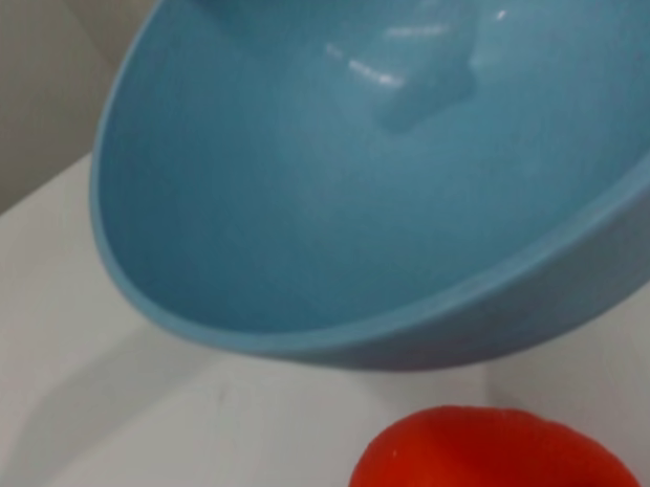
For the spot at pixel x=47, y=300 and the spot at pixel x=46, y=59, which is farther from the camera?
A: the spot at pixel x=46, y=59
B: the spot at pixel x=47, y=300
A: the spot at pixel x=46, y=59
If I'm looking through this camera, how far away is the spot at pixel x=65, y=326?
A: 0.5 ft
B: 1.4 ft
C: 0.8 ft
B: 1.4 ft
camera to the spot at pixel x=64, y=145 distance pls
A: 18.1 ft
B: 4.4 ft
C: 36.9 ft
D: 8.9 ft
B: 4.4 ft
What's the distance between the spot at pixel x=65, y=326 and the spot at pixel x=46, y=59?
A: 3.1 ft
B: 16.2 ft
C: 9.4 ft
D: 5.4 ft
A: 3.1 ft
